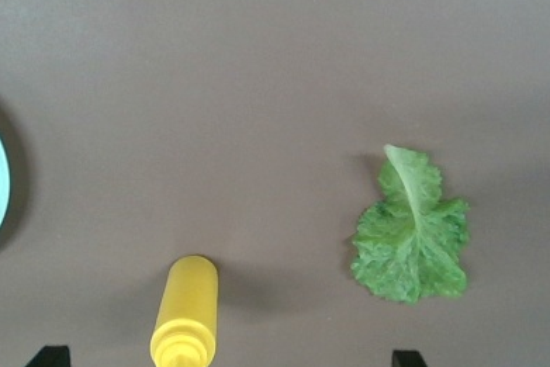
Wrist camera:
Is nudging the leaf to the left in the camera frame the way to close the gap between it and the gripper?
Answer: yes
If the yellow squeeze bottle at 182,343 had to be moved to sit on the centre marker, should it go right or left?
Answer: right
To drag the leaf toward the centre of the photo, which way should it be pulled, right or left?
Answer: left
